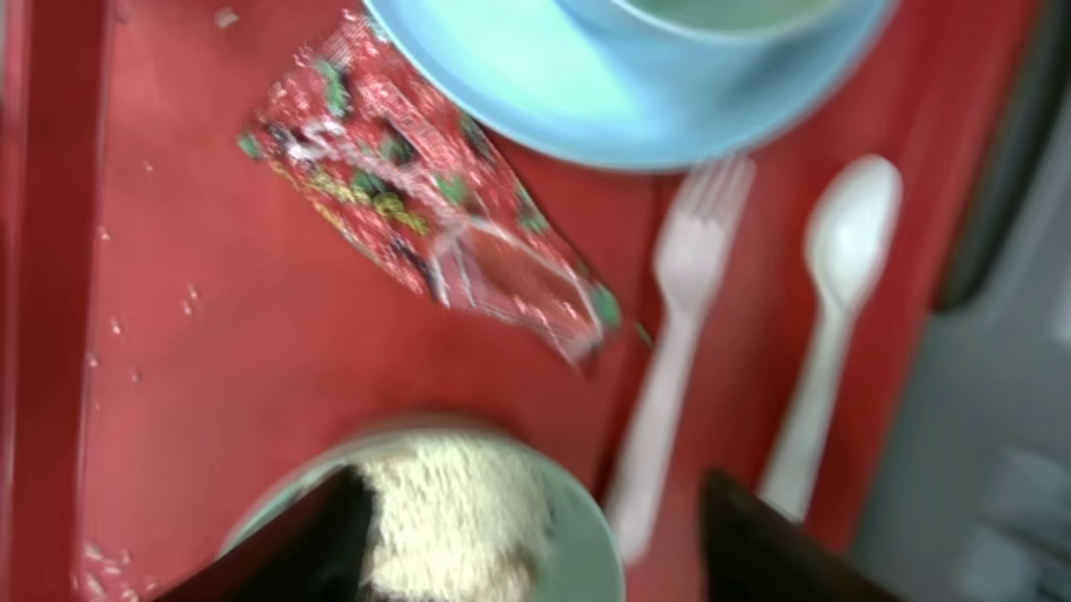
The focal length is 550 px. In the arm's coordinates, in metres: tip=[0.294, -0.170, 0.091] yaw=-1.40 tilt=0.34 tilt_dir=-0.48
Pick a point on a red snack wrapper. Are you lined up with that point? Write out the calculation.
Red snack wrapper: pixel (395, 166)
Where the gripper would land: (473, 346)
Offset right in the picture ≈ -0.024 m
Offset up in the picture ≈ 0.061 m
Picture right, in the arm's axes = (cos(yaw), sin(yaw)) = (cos(-1.40), sin(-1.40)) = (0.170, -0.985)
Picture up, in the arm's axes = (-sin(yaw), cos(yaw)) = (0.985, 0.170)
Move = offset right · picture right + offset up · picture up = -0.024 · (0.170, -0.985) + 0.061 · (0.985, 0.170) = (0.056, 0.034) m
Goal = tip + move = (0.294, -0.170) + (0.056, 0.034) = (0.350, -0.136) m
Length of the move = √(0.056² + 0.034²) = 0.066 m
Lined up (within 0.02 m)? 0.066 ≥ 0.02, so no
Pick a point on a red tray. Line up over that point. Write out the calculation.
Red tray: pixel (231, 387)
Where the gripper would land: (473, 346)
Offset right in the picture ≈ -0.079 m
Offset up in the picture ≈ -0.011 m
Picture right, in the arm's axes = (cos(yaw), sin(yaw)) = (cos(-1.40), sin(-1.40)) = (0.170, -0.985)
Picture up, in the arm's axes = (-sin(yaw), cos(yaw)) = (0.985, 0.170)
Move = offset right · picture right + offset up · picture up = -0.079 · (0.170, -0.985) + (-0.011) · (0.985, 0.170) = (-0.024, 0.076) m
Goal = tip + move = (0.294, -0.170) + (-0.024, 0.076) = (0.270, -0.094) m
Length of the move = √((-0.024)² + 0.076²) = 0.080 m
Lined up to begin with (within 0.02 m)? 0.080 ≥ 0.02, so no
